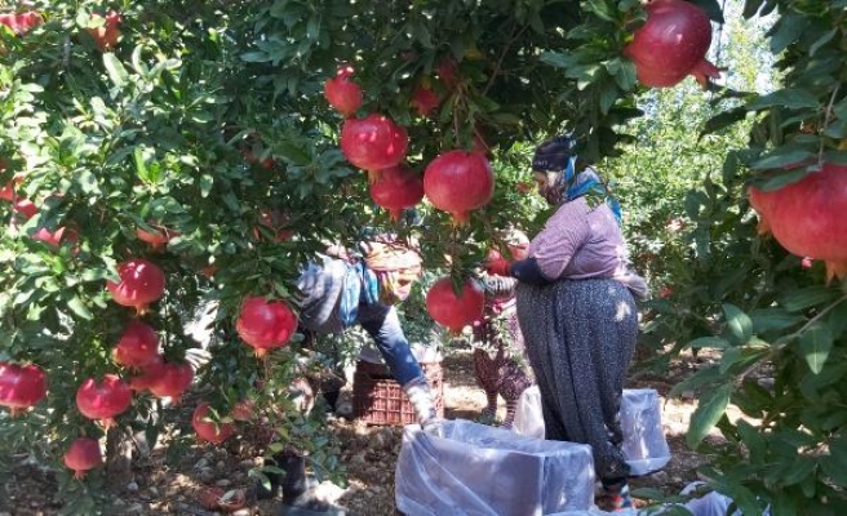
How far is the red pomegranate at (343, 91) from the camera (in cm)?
129.9
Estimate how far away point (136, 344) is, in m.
1.64
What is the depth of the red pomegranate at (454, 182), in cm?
114.9
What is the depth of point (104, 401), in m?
1.66
